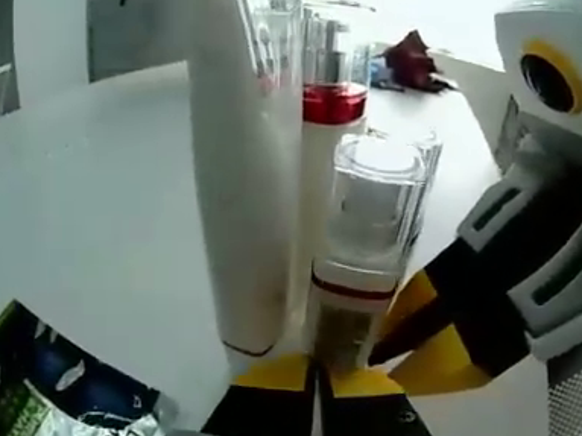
1. Is the spot at pixel 126,11 in front of the spot at pixel 104,278, as seen from the camera? (yes/no)
No
2. If I drew a straight line from the spot at pixel 126,11 to the spot at pixel 341,213, how long would it be? (in centimetres)
It's about 343.9 cm.
3. Is the distance from the camera to the spot at pixel 64,275 smaller than the distance from the camera to the spot at pixel 170,96? (yes/no)
Yes
4. I'd like the distance from the camera to the spot at pixel 341,213. (in centimetres)
The spot at pixel 341,213 sits about 8.4 cm away.
5. Judging by depth only, is the spot at pixel 263,298 nearer to the viewer than the spot at pixel 142,368? (yes/no)
Yes
